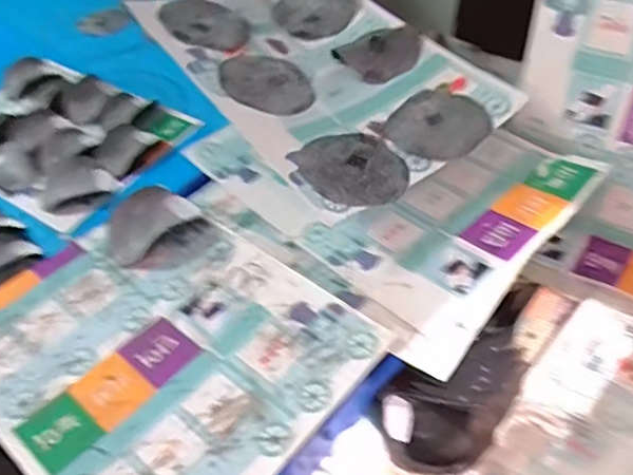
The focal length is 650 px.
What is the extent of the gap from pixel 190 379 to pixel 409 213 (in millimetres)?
365

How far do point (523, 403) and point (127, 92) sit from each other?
3.615 feet

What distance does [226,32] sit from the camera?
3.566 feet

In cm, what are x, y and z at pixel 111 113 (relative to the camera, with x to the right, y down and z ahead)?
(-46.9, -28.3, 147.9)

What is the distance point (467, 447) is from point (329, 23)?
736 millimetres

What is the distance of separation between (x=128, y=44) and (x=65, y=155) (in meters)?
0.39

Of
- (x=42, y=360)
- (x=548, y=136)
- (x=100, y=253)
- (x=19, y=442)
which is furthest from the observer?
(x=548, y=136)

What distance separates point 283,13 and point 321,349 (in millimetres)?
672

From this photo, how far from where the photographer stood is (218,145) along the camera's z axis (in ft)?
3.57

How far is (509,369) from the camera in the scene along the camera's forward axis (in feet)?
2.73

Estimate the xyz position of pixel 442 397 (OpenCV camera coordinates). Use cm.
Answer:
(16.1, 20.4, 82.6)

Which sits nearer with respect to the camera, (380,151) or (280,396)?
(280,396)

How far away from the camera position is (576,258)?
1.07 m

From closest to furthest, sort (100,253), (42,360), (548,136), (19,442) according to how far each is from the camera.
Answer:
(19,442) < (42,360) < (100,253) < (548,136)

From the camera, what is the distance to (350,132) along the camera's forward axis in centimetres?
95.4

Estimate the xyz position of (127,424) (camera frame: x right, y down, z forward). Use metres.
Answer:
(-0.217, 0.215, 0.743)

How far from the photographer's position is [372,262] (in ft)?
2.90

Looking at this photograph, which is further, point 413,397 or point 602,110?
point 602,110

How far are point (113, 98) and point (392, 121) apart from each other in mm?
792

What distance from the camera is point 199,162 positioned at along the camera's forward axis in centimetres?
107.9

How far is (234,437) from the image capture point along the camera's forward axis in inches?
28.38

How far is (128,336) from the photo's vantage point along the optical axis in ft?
2.71

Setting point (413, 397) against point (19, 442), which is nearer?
point (19, 442)
